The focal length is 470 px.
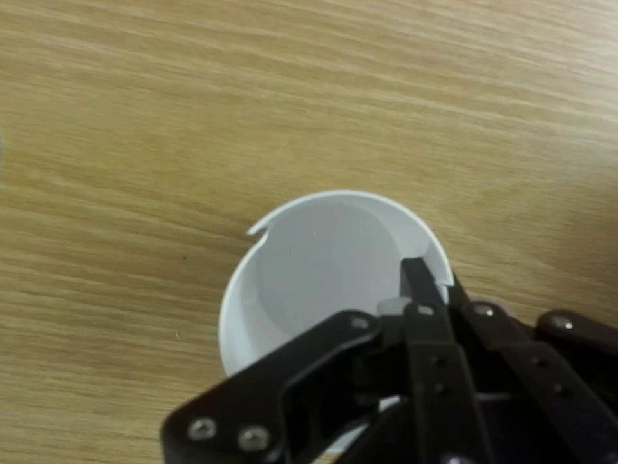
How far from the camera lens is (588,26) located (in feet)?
0.673

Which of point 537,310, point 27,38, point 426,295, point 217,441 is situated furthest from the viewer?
point 537,310

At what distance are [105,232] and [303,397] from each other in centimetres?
13.8

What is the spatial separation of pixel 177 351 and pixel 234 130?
100 mm

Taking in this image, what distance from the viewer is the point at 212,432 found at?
0.086 m

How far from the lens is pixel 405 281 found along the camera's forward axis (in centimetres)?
15.4

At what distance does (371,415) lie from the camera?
121 millimetres

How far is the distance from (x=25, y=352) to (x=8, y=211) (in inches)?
2.36

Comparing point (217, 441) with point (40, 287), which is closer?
point (217, 441)

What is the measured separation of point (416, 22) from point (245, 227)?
115mm

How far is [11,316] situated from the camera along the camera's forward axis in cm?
20.6

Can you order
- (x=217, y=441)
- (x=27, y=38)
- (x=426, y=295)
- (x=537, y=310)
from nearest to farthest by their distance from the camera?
(x=217, y=441) → (x=426, y=295) → (x=27, y=38) → (x=537, y=310)

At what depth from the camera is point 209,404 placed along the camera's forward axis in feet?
0.305

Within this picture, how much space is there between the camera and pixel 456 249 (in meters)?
0.216

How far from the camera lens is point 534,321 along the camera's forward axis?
0.224 meters

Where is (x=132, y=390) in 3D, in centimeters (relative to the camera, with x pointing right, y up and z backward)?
(-7.8, -7.0, -21.5)

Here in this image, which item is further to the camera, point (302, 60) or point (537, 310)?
point (537, 310)

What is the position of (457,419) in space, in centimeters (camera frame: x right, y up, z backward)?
(2.5, -3.1, -7.7)

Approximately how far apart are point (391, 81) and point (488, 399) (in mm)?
147

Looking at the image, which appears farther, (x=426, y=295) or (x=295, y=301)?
(x=295, y=301)

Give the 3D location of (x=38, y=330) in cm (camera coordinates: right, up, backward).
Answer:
(-11.4, -4.2, -20.8)

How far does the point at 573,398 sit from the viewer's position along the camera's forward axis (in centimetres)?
8.3

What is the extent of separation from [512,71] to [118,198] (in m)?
0.179
